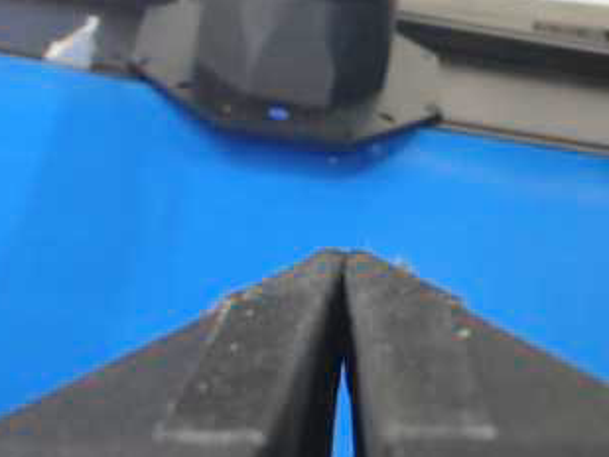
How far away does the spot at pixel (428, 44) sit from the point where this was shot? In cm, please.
Estimated at 93.8 cm.
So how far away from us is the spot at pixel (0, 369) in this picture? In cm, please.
Roughly 57.0 cm from the viewpoint.
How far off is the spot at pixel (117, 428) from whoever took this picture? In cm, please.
9.3 cm.
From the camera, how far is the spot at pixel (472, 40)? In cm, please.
It's roughly 93.5 cm from the lens.
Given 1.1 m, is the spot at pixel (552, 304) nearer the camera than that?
yes
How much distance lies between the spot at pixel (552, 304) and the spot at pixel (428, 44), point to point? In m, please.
They're about 0.312 m apart.
